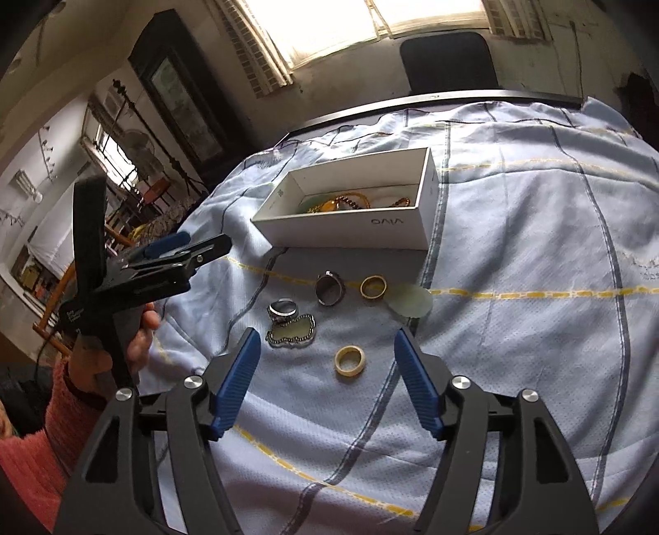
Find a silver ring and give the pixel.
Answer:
(283,310)

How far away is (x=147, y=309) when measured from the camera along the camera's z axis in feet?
0.64

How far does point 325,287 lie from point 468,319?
120mm

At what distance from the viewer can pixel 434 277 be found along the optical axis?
7.09 inches

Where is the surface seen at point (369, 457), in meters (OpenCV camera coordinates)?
(0.025, 0.111, 0.118)

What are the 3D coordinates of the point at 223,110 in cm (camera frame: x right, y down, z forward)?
(-67.6, -104.8, 132.4)

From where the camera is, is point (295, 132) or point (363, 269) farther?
point (295, 132)

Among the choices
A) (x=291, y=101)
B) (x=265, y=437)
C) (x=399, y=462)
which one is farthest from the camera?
(x=291, y=101)

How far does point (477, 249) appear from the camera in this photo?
17.3 cm

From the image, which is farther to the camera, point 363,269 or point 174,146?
point 174,146

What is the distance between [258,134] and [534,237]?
178.4cm

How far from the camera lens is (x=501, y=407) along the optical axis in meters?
0.06

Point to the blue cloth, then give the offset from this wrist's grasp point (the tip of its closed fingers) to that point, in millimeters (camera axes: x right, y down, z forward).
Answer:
[536,255], offset (156, -47, 13)

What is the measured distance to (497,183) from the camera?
0.20 meters

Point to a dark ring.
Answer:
[330, 288]

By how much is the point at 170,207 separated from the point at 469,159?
2.58m

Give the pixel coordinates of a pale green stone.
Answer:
[410,302]

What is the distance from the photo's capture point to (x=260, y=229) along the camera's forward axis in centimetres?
27.8

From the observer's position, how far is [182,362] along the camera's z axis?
226 millimetres

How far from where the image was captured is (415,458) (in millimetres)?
107

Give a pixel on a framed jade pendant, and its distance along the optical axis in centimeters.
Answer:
[291,332], 20.3 centimeters

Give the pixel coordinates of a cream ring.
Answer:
(349,360)

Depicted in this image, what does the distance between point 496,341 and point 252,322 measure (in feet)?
0.68
